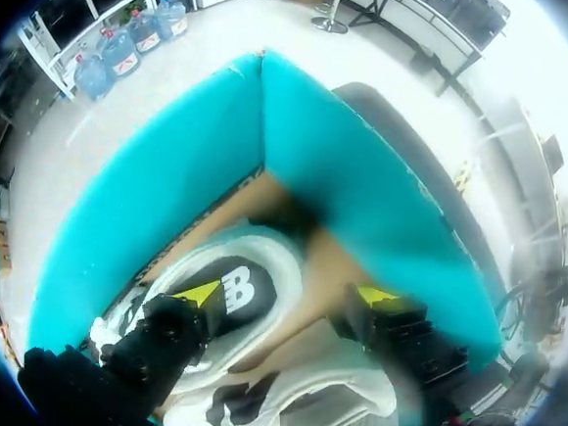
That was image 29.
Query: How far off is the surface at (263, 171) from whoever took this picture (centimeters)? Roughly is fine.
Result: Approximately 22cm
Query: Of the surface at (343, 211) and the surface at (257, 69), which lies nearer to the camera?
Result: The surface at (257, 69)
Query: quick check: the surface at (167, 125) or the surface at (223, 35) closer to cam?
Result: The surface at (167, 125)
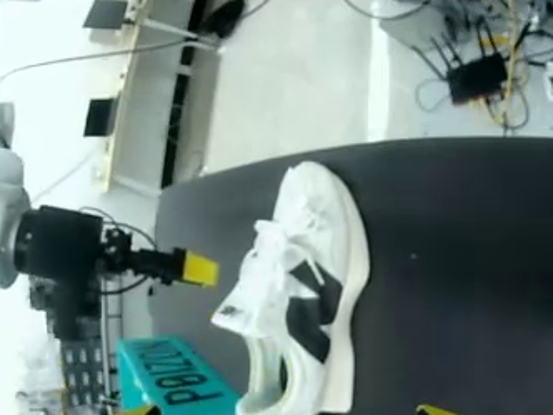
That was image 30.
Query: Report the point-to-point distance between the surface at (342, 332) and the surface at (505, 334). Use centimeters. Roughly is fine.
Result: Approximately 17cm
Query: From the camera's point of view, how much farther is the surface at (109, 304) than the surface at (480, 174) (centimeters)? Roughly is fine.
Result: Approximately 265cm
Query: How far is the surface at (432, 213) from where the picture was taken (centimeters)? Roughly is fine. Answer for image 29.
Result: Approximately 8cm
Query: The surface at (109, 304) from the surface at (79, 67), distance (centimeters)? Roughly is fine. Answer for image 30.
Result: Approximately 227cm
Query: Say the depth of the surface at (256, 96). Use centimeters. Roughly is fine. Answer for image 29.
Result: Approximately 11cm
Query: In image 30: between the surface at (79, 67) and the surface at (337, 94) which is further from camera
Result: The surface at (79, 67)
